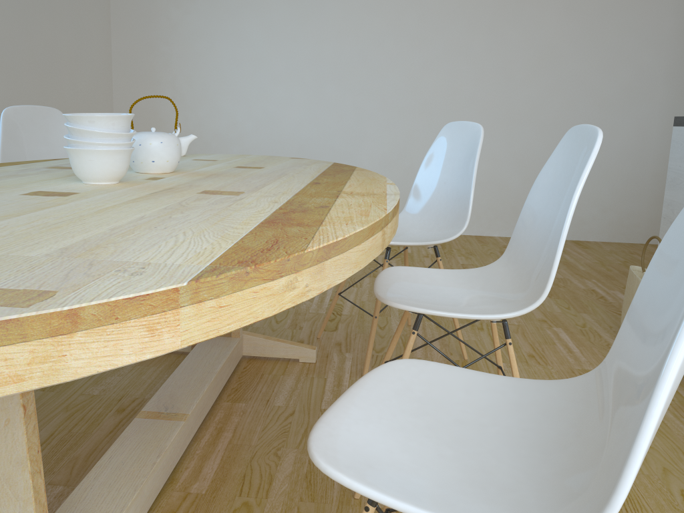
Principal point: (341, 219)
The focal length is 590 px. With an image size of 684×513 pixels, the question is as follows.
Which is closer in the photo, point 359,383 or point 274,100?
point 359,383

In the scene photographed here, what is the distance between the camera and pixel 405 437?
2.74 ft

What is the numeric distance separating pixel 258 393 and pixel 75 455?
57cm

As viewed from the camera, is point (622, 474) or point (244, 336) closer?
point (622, 474)

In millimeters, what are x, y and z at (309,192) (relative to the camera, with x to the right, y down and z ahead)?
(-73, -61, 1337)

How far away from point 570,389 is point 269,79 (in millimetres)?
4112

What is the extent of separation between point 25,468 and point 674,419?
71.8 inches

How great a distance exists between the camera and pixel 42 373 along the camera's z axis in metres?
0.50

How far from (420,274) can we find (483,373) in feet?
2.21

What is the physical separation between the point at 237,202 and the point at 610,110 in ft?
13.7

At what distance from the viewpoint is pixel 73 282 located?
22.6 inches

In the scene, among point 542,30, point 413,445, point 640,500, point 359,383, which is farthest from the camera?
point 542,30

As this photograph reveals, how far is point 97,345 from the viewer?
0.52 meters

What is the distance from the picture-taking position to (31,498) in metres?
0.89

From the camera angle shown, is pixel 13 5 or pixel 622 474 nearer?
pixel 622 474

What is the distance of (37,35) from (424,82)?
2717 mm

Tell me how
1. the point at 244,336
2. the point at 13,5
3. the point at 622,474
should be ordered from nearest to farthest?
the point at 622,474 < the point at 244,336 < the point at 13,5

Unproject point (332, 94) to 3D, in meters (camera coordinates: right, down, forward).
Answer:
(-0.08, -0.99, 4.68)

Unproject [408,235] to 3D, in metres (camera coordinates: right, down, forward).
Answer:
(0.26, 0.06, 2.33)

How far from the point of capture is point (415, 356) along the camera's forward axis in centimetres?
228

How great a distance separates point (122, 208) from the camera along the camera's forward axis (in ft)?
3.33

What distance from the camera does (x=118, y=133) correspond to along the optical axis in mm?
1294

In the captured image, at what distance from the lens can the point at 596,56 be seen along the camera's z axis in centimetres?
449
